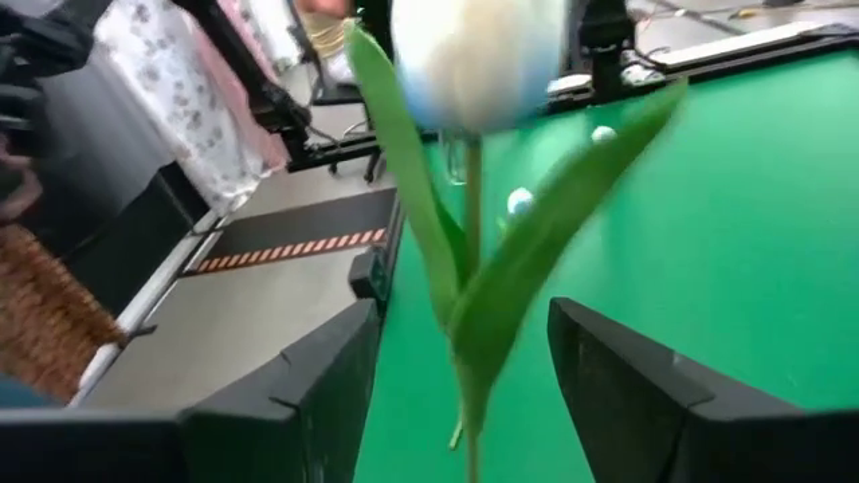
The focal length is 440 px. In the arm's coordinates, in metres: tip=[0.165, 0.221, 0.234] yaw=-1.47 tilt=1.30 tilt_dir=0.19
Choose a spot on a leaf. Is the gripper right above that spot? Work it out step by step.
Leaf: pixel (502, 289)
Spot straight below the gripper: (470, 315)
Gap right in the image ≈ 0.009 m
Gap up in the image ≈ 0.001 m
Image right, in the arm's axes = (cos(yaw), sin(yaw)) = (cos(-1.47), sin(-1.47)) = (0.101, -0.995)
Image up, in the arm's axes = (-sin(yaw), cos(yaw)) = (0.995, 0.101)
Move = gap right · image right + gap up · image up = 0.009 · (0.101, -0.995) + 0.001 · (0.995, 0.101) = (0.002, -0.009) m
New position = tip + move = (0.165, 0.221) + (0.002, -0.009) = (0.167, 0.212) m
Length of the move = √(0.002² + (-0.009)²) = 0.009 m
Lined up (within 0.02 m)? 0.009 < 0.02, so yes
